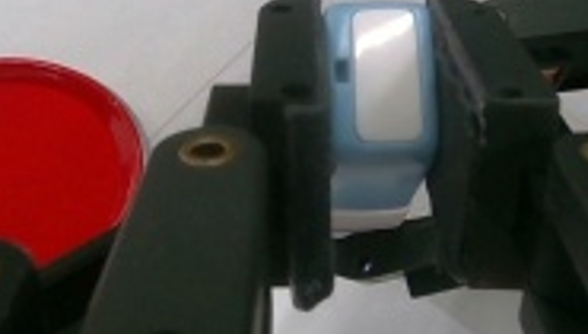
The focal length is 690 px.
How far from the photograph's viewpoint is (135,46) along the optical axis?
23.7 centimetres

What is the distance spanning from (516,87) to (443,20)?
0.074 feet

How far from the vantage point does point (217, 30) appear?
0.248m

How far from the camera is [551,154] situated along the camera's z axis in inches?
3.09

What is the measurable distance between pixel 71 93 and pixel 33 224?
43 millimetres

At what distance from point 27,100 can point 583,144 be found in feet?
0.548

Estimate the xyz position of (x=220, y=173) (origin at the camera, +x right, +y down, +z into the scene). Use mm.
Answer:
(-8, 1, 75)

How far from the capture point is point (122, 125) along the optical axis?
0.201m

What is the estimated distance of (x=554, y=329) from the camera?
8.0cm

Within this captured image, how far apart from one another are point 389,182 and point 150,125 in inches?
5.09

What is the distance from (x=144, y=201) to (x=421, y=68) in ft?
0.162

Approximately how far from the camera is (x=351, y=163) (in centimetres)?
10.1

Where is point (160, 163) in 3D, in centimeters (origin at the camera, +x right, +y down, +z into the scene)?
(-1.5, 0.0, 7.7)

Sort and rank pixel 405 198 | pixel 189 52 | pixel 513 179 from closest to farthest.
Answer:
pixel 513 179
pixel 405 198
pixel 189 52

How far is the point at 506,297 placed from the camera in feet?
0.687

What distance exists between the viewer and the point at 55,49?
230mm

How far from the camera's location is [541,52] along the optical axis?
0.142m

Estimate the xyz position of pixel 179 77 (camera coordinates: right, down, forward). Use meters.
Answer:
(-0.038, -0.030, 0.233)

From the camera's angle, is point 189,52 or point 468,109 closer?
point 468,109

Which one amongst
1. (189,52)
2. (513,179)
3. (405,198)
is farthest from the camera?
(189,52)

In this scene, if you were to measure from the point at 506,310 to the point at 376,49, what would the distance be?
0.131m

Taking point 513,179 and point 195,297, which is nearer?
point 195,297
